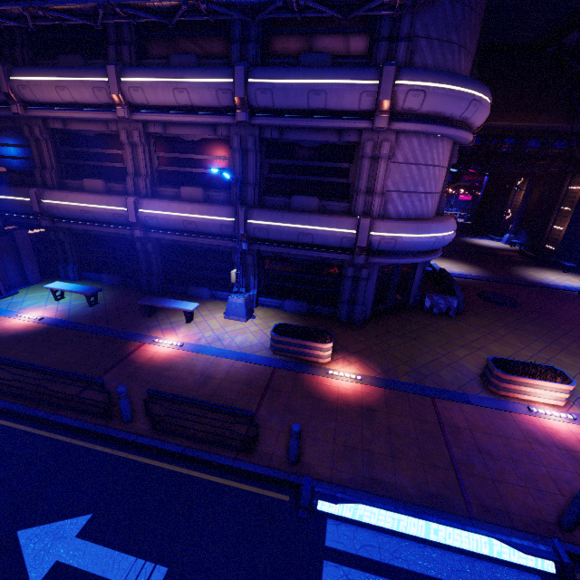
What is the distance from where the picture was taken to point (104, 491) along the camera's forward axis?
19.8 feet

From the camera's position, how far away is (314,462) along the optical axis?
6.71 m

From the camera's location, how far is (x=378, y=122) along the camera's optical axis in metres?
9.53

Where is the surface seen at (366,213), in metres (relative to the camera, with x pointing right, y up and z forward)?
(2.98, 2.98, 11.29)

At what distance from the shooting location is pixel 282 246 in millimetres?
12086

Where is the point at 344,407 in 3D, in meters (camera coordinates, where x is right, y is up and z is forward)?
(1.58, -3.38, 8.36)

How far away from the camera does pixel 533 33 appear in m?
13.3

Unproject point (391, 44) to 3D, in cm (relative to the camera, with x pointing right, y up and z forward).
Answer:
(324, 786, 930)

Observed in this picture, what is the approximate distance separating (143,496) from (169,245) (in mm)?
10858

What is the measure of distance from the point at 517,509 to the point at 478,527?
1.09 meters

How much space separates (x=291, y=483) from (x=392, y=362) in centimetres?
579

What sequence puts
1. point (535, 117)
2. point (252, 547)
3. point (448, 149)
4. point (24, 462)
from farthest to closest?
point (535, 117) > point (448, 149) > point (24, 462) > point (252, 547)

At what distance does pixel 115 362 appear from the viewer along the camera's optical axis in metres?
9.56

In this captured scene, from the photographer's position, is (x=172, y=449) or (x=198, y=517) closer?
(x=198, y=517)

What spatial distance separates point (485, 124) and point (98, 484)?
23.1 meters

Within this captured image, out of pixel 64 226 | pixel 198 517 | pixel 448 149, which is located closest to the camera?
pixel 198 517

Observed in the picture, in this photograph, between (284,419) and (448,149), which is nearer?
(284,419)

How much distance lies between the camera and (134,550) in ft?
16.9

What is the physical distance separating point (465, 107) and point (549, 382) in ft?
29.8

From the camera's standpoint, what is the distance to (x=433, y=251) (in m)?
12.5

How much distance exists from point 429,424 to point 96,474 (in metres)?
8.22

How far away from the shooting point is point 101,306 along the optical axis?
1311 centimetres

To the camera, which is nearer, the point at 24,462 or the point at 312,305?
the point at 24,462
